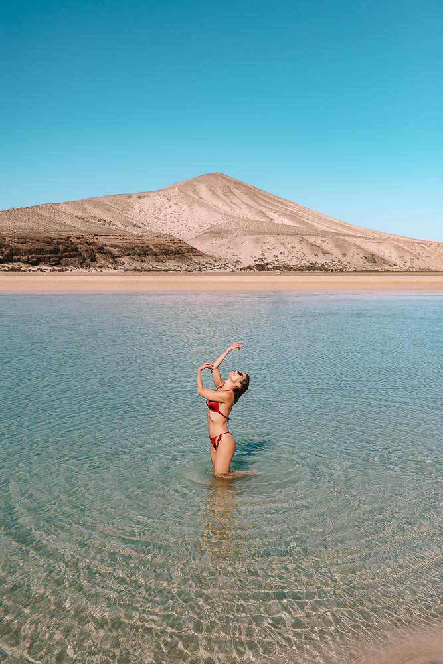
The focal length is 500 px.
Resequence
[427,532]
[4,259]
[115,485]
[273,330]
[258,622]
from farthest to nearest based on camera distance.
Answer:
[4,259]
[273,330]
[115,485]
[427,532]
[258,622]

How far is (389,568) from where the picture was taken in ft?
13.6

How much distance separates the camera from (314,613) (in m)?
3.62

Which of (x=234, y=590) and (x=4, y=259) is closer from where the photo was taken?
(x=234, y=590)

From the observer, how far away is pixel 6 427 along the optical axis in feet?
24.1

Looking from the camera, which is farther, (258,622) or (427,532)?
(427,532)

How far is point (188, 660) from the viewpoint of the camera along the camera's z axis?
3.23m

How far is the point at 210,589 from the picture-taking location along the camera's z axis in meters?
3.84

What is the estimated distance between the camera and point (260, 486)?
18.4ft

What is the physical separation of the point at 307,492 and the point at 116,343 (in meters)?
9.94

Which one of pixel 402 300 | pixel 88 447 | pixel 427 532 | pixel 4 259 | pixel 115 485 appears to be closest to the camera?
pixel 427 532

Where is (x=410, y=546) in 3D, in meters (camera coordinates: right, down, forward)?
(1.70, 1.92, 4.47)

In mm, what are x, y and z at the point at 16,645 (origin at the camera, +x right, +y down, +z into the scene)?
(-1372, 2093, 3326)

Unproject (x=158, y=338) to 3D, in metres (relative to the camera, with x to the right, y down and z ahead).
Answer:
(-1.99, 0.20, 15.66)

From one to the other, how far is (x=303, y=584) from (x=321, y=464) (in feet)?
7.95

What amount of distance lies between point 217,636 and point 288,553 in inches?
43.5

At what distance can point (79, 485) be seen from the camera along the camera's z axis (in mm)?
5582

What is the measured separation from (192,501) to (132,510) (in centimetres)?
63

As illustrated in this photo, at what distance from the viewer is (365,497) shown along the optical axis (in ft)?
17.6

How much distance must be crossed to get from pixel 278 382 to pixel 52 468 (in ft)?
17.4

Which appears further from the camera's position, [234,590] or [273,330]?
[273,330]

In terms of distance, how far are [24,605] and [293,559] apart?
2.14 m

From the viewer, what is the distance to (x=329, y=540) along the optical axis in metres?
4.50
